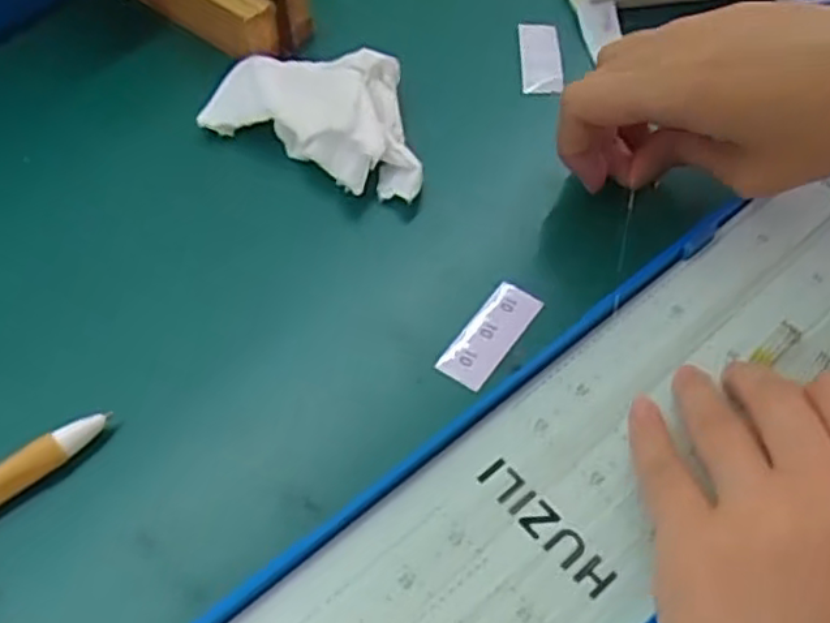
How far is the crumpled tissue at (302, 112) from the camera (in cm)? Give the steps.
Opposite edges: (210, 97), (421, 189)
Actual size ≈ 9.8 cm
Apparent size = √((421 − 210)² + (189 − 97)²) = 230 px
Focal length ≈ 840 px
Distance from the camera = focal length × actual size / apparent size = 840 × 9.8 / 230 = 35.8 cm
